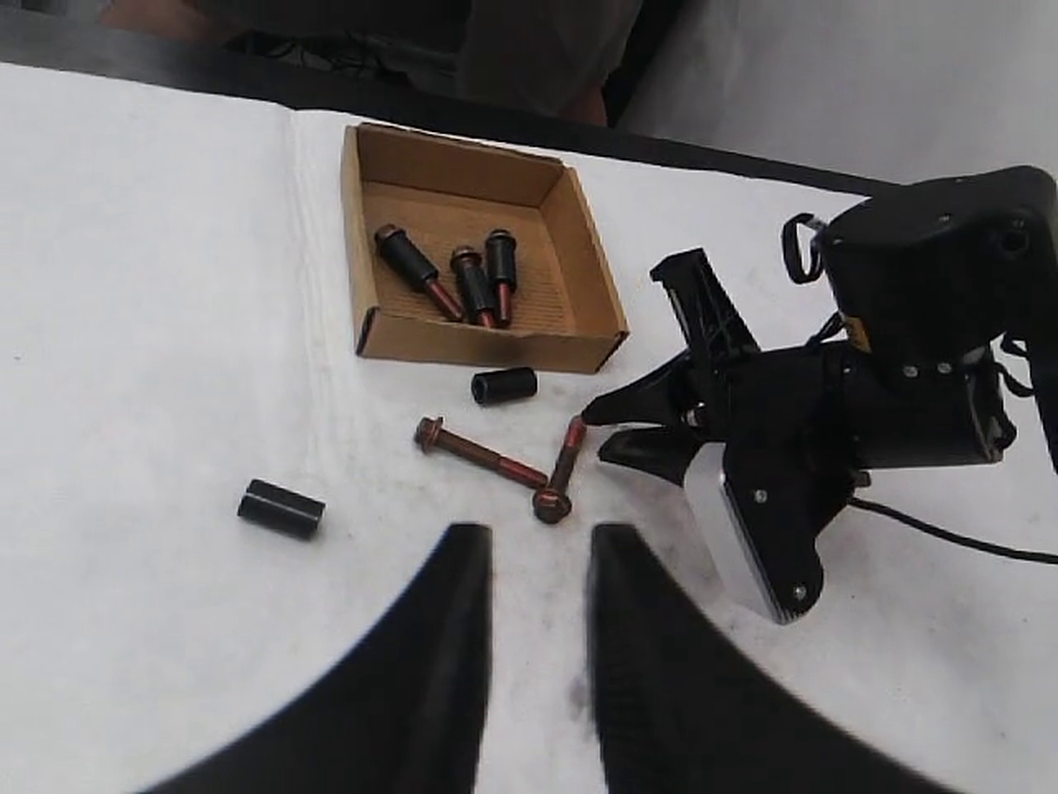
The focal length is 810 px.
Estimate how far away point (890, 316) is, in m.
0.288
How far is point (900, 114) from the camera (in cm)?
105.8
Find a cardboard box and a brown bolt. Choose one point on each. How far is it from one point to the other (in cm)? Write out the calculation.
Cardboard box: pixel (447, 189), depth ≈ 54.6 cm
Brown bolt: pixel (432, 437), depth ≈ 40.8 cm
Offset in the image plane ≈ 15.3 cm
Depth offset = 54.6 − 40.8 = 13.8 cm
Distance = √(offset in the image plane² + depth offset²) = √(15.3² + 13.8²) = 20.6 cm
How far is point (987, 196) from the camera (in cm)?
26.9
